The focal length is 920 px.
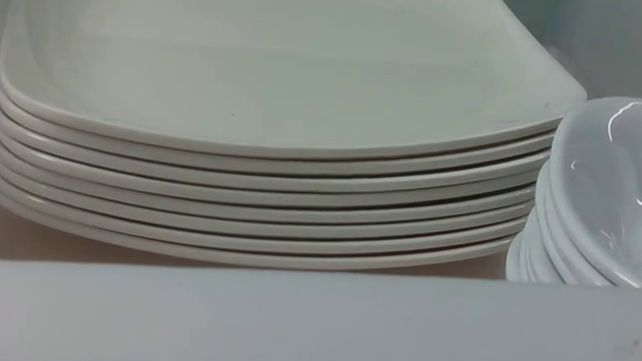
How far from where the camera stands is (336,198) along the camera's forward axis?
0.335 meters

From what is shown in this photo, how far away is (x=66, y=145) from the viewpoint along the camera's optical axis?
1.098ft

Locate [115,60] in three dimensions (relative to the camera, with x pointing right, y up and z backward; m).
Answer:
(-0.094, 0.055, -0.426)

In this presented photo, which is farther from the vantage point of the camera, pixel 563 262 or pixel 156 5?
pixel 156 5

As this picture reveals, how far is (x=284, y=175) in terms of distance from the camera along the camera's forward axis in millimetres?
331

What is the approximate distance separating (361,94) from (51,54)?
0.137m

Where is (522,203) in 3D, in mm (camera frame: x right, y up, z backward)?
(78, -9, -351)

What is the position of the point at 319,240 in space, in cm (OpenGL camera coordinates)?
(-0.1, -2.3, -34.3)

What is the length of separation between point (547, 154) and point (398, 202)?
6.0 centimetres

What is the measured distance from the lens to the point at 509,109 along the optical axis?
1.287ft

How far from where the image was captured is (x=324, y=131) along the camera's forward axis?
15.19 inches

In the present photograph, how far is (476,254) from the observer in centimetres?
35.1

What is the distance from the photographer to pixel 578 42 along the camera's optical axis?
1.941 feet

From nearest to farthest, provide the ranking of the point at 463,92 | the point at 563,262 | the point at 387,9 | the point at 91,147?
the point at 563,262
the point at 91,147
the point at 463,92
the point at 387,9

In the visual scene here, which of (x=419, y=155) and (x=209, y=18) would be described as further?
(x=209, y=18)

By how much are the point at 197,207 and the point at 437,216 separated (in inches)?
3.51

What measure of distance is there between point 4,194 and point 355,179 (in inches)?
5.26

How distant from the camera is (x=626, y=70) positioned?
20.63 inches

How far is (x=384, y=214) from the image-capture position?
34.0 cm

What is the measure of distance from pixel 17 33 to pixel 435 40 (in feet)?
0.664

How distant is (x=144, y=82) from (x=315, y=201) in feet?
0.382

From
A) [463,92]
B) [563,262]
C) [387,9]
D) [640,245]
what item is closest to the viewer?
[563,262]

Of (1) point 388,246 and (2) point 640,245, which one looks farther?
(1) point 388,246
